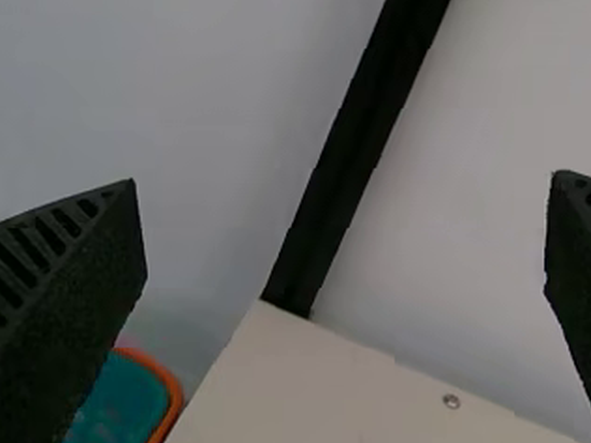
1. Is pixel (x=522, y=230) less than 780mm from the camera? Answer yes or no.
yes
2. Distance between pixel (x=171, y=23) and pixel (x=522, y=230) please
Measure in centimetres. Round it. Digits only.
33
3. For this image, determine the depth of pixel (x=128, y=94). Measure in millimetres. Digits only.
613
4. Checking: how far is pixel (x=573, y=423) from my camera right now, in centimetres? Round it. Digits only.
63
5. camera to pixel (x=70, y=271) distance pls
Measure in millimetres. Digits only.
112
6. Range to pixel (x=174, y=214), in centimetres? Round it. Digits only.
65
